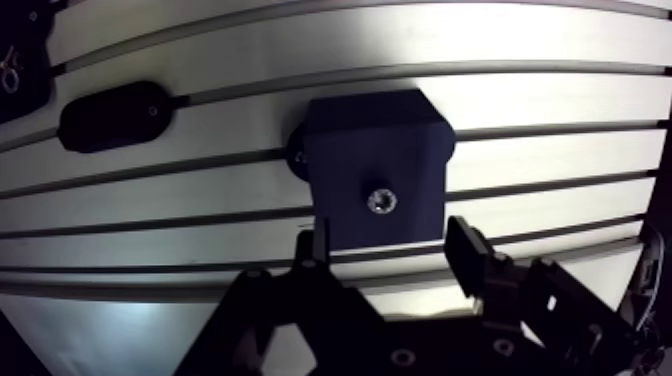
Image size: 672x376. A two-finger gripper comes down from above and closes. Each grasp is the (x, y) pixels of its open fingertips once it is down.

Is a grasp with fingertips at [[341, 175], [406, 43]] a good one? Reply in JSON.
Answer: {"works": false, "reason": "finger_hits_object"}

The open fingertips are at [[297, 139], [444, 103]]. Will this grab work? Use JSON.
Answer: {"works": true}

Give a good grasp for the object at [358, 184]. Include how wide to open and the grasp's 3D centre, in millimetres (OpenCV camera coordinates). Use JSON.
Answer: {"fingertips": [[301, 181], [450, 166]], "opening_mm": 90, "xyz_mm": [33, -11, 226]}

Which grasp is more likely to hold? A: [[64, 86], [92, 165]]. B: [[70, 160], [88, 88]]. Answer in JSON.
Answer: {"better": "A", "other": "slips"}

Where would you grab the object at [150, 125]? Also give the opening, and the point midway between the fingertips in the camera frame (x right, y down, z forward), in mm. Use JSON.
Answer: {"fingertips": [[80, 85], [106, 157]], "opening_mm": 64, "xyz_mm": [-180, -55, 261]}

